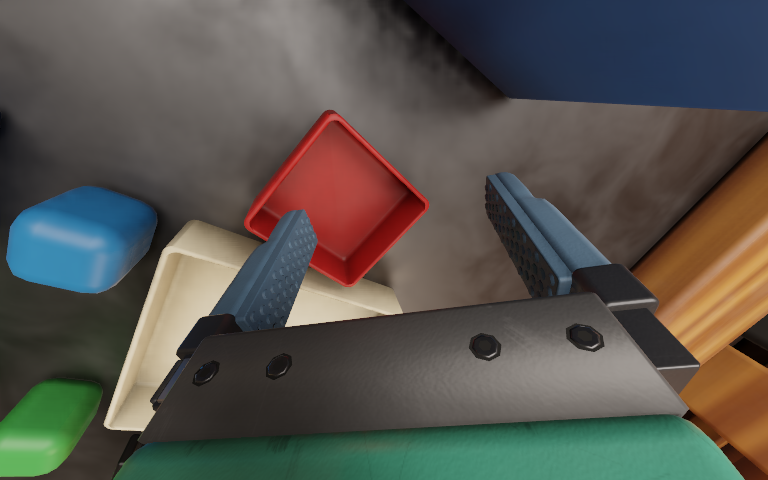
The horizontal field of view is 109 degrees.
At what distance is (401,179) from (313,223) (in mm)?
63

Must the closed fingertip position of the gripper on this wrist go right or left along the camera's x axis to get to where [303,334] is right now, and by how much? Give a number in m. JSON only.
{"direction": "left", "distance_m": 0.020}

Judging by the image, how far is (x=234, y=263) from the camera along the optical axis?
0.138m

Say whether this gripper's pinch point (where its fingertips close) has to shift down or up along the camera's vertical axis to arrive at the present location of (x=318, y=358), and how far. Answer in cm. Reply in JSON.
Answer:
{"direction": "down", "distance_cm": 3.3}

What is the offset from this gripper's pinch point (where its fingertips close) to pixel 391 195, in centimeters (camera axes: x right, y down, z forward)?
(0.0, -1.5, 5.2)

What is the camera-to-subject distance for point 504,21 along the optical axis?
9.9 cm

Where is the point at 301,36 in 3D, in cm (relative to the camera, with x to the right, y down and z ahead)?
(-3.8, -9.4, 12.7)

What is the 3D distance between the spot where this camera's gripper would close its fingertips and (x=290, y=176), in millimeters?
69

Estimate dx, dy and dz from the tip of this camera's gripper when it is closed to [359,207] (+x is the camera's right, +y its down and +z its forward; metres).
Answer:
(-0.020, -0.007, 0.051)

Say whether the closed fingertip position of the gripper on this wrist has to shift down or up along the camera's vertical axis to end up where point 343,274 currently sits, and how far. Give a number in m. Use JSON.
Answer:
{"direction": "down", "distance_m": 0.034}

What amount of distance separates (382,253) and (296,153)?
70 millimetres

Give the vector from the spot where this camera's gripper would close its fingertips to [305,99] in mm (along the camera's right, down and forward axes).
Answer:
(-44, -58, 19)

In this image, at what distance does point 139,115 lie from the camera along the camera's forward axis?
127mm

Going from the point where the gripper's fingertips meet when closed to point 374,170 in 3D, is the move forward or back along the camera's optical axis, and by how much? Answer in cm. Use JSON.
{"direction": "forward", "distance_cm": 4.2}

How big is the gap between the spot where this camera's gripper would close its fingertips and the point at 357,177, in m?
0.052

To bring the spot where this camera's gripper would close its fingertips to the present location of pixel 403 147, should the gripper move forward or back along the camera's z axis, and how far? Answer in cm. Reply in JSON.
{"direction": "forward", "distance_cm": 4.3}

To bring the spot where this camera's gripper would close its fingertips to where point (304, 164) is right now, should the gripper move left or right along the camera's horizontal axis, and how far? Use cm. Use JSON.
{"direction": "left", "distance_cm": 4.8}

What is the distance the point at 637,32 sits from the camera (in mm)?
72

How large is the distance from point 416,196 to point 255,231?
8.9 cm

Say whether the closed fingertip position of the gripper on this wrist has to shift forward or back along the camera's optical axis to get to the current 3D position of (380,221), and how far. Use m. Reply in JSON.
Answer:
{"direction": "forward", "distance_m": 0.058}
